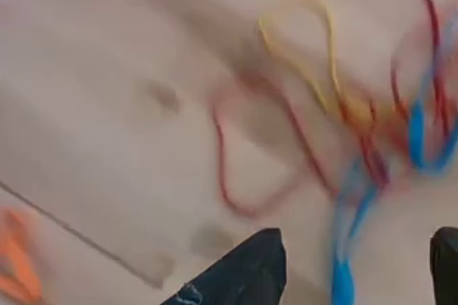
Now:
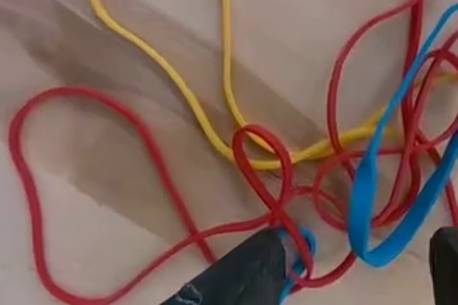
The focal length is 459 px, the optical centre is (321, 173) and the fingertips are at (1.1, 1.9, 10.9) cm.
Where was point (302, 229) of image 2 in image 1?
[381, 158]
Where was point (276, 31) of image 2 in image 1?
[359, 45]
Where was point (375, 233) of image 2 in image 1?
[427, 157]
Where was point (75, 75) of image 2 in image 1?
[248, 76]
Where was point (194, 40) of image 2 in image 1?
[315, 53]
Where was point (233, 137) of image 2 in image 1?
[339, 103]
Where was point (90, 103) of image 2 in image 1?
[257, 91]
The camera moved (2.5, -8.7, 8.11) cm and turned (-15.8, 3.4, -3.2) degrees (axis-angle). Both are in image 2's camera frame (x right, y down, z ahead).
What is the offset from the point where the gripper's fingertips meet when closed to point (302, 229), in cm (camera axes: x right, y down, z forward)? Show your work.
Match in image 1: (381, 158)
Lens distortion: small
With the camera's turn undone = (381, 158) rotated by (15.8, -3.4, 3.2) degrees = (360, 30)
Shift in y = 30 - 229 = -199 px
Pixels from centre = 30 - 173 = -143 px
Depth = (focal length · move down - pixels from centre · move ahead) / shift = (459 · (-8.7) - (-143) · 8.11) / (-199) = (-3993.3 - (-1159.73)) / (-199) = -2833.57 / (-199) = 14.2 cm
Right of the camera = (x - centre x) · depth / focal length = (302 - 321) · 14.2 / 459 = -0.6 cm
Down from the camera = (y - centre y) · depth / focal length = (229 - 173) · 14.2 / 459 = 1.7 cm
Offset = (right, down, depth) - fingertips = (-0.6, 1.7, 14.2) - (1.1, 1.9, 10.9) = (-1.7, -0.2, 3.3) cm
Is that point where the fingertips would close? no
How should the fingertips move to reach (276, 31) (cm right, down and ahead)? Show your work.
Match in image 1: (359, 45)
Lens distortion: small
With the camera's turn undone = (359, 45) rotated by (15.8, -3.4, 3.2) degrees = (346, -104)
Shift in y = -104 - 31 = -135 px
Pixels from centre = -104 - 173 = -277 px
Depth = (focal length · move down - pixels from centre · move ahead) / shift = (459 · (-8.7) - (-277) · 8.11) / (-135) = (-3993.3 - (-2246.47)) / (-135) = -1746.83 / (-135) = 12.9 cm
Right of the camera = (x - centre x) · depth / focal length = (276 - 321) · 12.9 / 459 = -1.3 cm
Down from the camera = (y - centre y) · depth / focal length = (31 - 173) · 12.9 / 459 = -4.0 cm
Offset = (right, down, depth) - fingertips = (-1.3, -4.0, 12.9) - (1.1, 1.9, 10.9) = (-2.4, -5.9, 2.0) cm
Is that point where the fingertips would close? no
